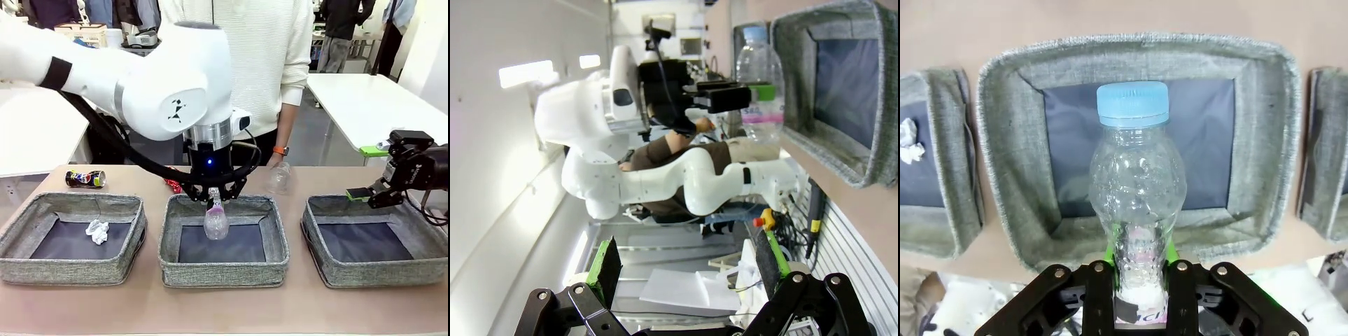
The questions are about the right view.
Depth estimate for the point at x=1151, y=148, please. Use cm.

Estimated at 9.7 centimetres.

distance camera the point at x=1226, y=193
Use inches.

11.8 inches or so.

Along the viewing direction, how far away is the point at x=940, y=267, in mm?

The depth is 342 millimetres.

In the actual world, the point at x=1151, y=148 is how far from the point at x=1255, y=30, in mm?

~258 millimetres

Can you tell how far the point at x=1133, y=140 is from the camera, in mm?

Somewhere near 96 millimetres.

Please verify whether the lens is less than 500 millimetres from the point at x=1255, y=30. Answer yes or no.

yes

